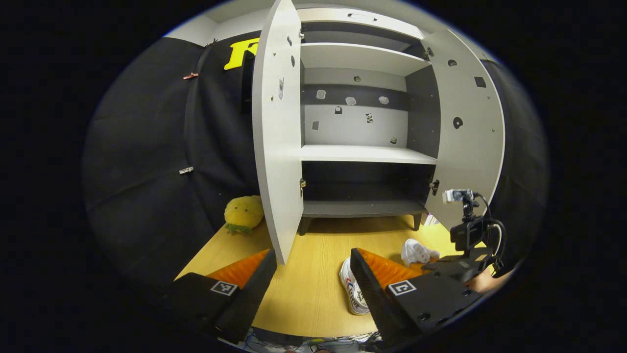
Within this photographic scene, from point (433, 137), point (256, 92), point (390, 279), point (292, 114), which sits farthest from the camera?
point (433, 137)

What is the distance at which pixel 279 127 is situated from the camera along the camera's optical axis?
0.817 feet

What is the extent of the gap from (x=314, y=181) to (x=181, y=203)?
2.655 feet

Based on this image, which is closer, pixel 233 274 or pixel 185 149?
pixel 233 274

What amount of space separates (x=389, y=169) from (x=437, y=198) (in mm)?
333

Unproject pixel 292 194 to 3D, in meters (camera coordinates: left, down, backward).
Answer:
(0.050, 0.039, -0.353)

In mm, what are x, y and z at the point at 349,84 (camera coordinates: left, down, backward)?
(-163, -496, -582)

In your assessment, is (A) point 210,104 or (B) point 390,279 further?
(A) point 210,104

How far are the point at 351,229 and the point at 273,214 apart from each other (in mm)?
437

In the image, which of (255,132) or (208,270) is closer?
(255,132)

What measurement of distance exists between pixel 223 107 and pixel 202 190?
2.015 ft

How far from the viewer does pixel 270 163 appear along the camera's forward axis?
0.708 ft

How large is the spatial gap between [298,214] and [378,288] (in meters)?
0.369

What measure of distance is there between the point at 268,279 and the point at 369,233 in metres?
0.516

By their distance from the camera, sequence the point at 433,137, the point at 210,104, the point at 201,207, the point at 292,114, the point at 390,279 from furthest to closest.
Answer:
the point at 201,207
the point at 210,104
the point at 433,137
the point at 292,114
the point at 390,279

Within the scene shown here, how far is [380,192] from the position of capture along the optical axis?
0.614 m

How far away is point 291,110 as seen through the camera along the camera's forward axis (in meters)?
0.317

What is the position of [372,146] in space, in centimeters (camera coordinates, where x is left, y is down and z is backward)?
(-27.0, -17.5, -68.0)

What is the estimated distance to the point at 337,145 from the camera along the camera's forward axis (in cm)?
65.5

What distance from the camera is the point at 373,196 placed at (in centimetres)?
58.3

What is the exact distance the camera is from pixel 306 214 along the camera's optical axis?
485mm

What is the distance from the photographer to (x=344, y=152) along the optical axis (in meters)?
0.498

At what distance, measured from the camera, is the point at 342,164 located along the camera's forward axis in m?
0.716
